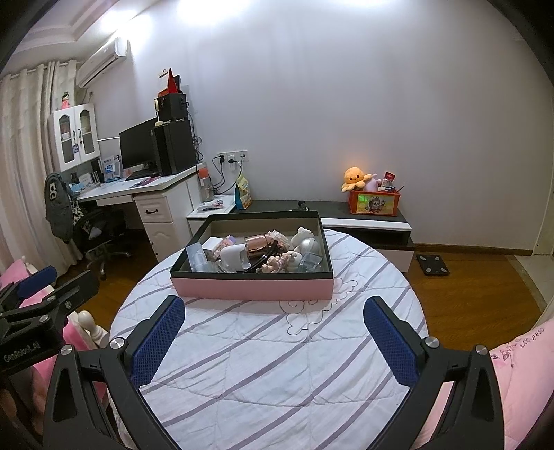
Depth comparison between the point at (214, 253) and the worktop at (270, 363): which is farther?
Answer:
The point at (214, 253) is the farther one.
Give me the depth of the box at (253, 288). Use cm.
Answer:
33.7 cm, roughly.
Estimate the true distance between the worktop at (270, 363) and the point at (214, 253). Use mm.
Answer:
Approximately 261 mm.
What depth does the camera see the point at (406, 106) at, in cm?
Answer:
It's 103.5 cm away.
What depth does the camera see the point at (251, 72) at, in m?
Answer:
It's 1.144 m away.
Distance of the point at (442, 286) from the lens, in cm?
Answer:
Approximately 113.5 cm.
